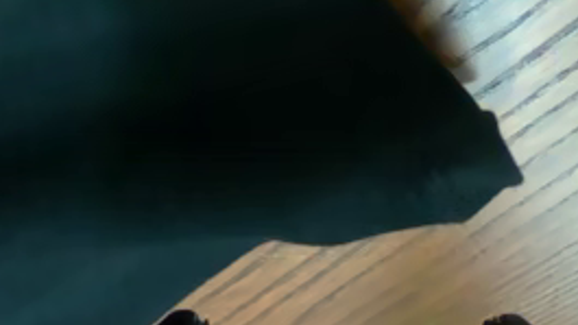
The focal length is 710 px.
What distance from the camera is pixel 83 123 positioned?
0.156 metres

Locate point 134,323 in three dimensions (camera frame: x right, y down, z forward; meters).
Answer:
(-0.043, 0.045, 0.207)

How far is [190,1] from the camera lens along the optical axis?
139mm

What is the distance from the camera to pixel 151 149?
6.33 inches

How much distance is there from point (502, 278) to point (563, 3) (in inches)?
3.98

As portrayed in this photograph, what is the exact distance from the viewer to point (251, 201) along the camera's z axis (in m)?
0.170

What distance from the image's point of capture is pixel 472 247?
210 mm

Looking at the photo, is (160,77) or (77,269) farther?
(77,269)

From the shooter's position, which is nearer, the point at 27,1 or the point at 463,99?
the point at 27,1

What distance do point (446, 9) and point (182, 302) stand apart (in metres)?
0.119

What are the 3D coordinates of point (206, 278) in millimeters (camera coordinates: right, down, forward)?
(-22, 31, 202)

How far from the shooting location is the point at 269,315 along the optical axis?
0.739ft

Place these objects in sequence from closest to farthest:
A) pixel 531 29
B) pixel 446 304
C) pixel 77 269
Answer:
1. pixel 531 29
2. pixel 77 269
3. pixel 446 304

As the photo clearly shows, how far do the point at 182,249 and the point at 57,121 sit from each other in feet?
0.160

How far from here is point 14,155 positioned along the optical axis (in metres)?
0.159

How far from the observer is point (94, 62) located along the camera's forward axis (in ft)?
0.480

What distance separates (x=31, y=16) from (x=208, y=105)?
40mm

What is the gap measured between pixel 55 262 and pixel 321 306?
0.084 metres

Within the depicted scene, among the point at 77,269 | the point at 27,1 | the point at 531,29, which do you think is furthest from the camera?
the point at 77,269

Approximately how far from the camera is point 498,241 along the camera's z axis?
0.210m

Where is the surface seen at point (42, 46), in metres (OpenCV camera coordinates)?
(-0.049, -0.023, 0.143)

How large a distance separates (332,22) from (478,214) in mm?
83

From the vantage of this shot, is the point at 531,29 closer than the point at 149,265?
Yes
